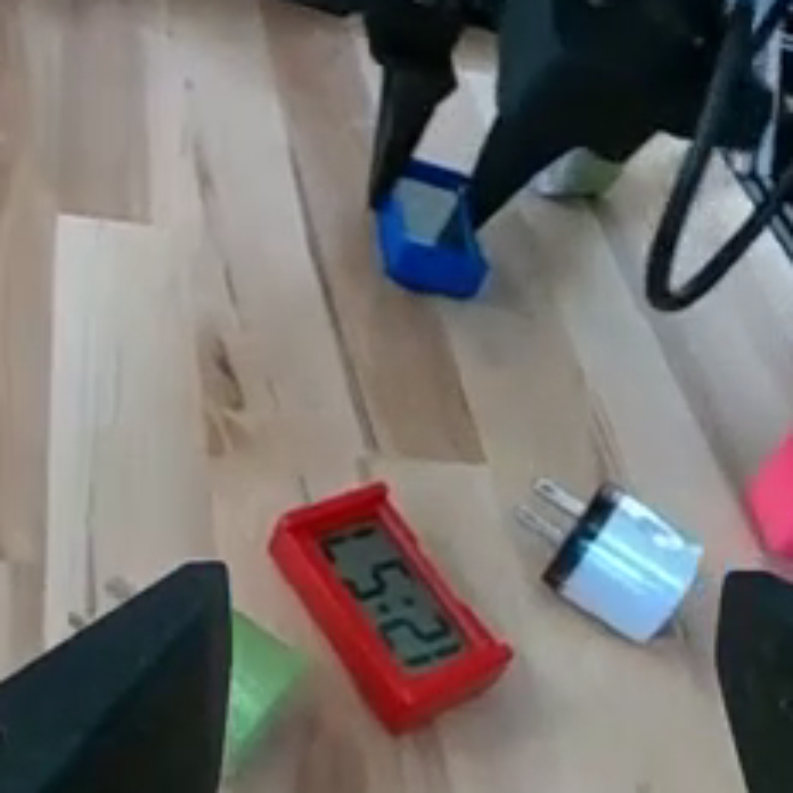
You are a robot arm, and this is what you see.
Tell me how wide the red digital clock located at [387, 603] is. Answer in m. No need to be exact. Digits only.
0.04

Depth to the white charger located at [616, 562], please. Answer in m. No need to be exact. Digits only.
0.30

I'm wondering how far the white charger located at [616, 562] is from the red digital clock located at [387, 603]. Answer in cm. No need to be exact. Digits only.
6

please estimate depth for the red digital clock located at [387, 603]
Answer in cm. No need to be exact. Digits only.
29

